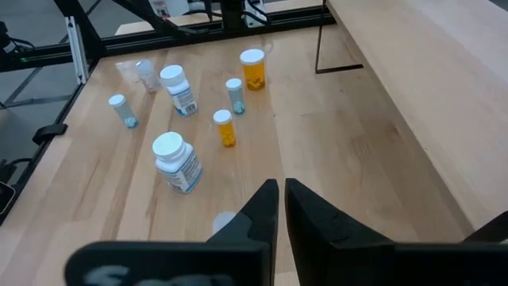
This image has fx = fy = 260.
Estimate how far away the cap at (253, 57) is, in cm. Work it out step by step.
Physical span ≈ 4.4 cm
Edge pixels: (240, 57), (263, 57)
Span in the image = 263 − 240 = 23 px
Distance = focal length × physical span / span in the image = 260 × 4.4 / 23 = 49.7 cm
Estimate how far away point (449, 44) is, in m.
0.29
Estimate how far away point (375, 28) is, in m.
0.33
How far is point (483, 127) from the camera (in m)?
0.21
